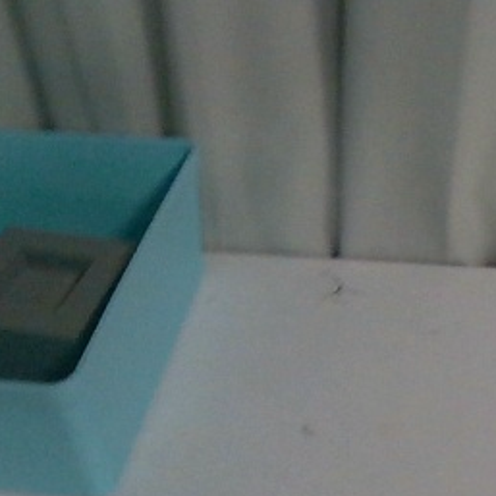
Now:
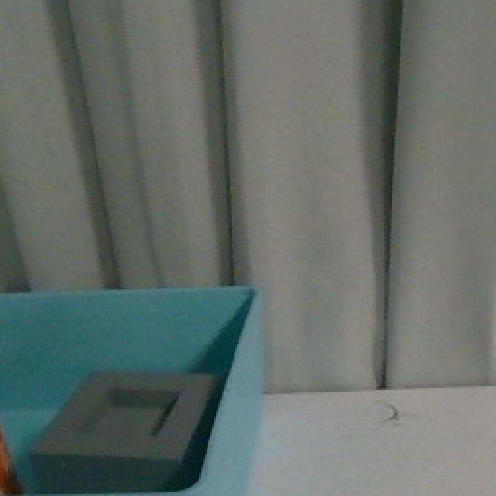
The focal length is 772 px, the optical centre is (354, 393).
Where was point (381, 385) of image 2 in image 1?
[333, 253]
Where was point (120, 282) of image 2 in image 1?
[53, 121]
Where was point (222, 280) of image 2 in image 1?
[160, 129]
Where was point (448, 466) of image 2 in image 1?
[379, 353]
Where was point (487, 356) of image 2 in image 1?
[445, 235]
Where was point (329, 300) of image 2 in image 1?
[276, 160]
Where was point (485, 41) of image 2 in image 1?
out of view
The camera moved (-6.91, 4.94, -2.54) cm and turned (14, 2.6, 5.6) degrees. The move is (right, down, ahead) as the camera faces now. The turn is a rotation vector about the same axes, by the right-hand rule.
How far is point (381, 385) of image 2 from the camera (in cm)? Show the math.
Same point in image 1: (333, 253)
Lens distortion: small
Corrected for the turn = (333, 253) rotated by (-14, -2.6, -5.6) degrees = (294, 447)
Disparity in x = 294 - 381 = -87 px
Pixels from centre = 294 - 354 = -60 px
Depth = (focal length * move right - pixels from centre * move ahead) / disparity = (772 * (-6.91) - (-60) * (-2.54)) / (-87) = (-5334.52 - 152.4) / (-87) = -5486.92 / (-87) = 63.1 cm
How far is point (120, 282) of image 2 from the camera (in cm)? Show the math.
Same point in image 1: (53, 121)
Lens distortion: small
Corrected for the turn = (53, 121) rotated by (-14, -2.6, -5.6) degrees = (12, 347)
Disparity in x = 12 - 120 = -108 px
Pixels from centre = 12 - 354 = -342 px
Depth = (focal length * move right - pixels from centre * move ahead) / disparity = (772 * (-6.91) - (-342) * (-2.54)) / (-108) = (-5334.52 - 868.68) / (-108) = -6203.2 / (-108) = 57.4 cm
